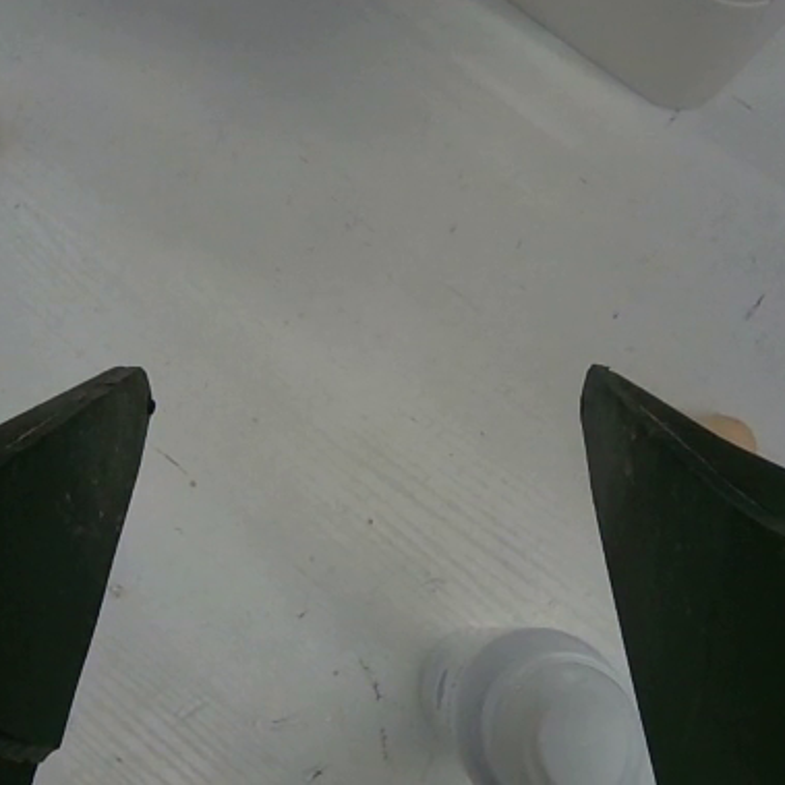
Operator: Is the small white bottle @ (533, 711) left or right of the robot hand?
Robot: Hmm, right.
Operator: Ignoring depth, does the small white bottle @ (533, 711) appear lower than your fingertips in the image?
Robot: Yes.
